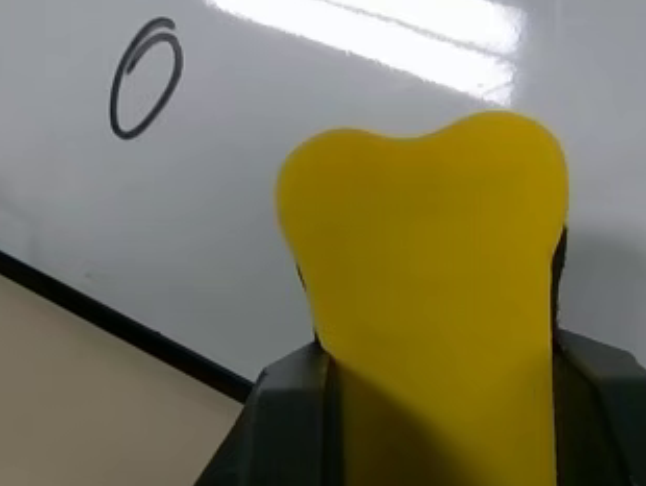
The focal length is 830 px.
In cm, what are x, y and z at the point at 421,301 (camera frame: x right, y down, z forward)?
(1.1, 0.7, 9.4)

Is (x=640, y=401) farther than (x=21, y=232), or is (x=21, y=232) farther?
(x=21, y=232)

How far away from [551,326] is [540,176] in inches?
0.71

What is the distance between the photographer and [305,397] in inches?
3.16

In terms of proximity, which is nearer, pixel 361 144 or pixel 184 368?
pixel 361 144

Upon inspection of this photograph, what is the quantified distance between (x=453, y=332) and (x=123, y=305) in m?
0.102

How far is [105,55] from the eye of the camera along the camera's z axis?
0.180 m

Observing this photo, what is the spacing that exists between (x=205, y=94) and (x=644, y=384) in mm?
116

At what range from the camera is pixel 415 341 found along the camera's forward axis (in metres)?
0.093

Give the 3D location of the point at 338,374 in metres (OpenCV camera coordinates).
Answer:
(0.002, 0.015, 0.094)

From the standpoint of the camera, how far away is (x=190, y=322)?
0.172 meters

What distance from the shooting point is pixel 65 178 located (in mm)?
184

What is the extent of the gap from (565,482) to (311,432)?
0.102 ft

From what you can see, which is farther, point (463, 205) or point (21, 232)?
point (21, 232)

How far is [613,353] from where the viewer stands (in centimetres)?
9.0

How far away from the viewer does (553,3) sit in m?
0.146

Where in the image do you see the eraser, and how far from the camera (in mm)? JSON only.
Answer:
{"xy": [438, 376], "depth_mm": 92}

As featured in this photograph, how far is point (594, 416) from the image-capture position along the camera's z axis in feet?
0.252
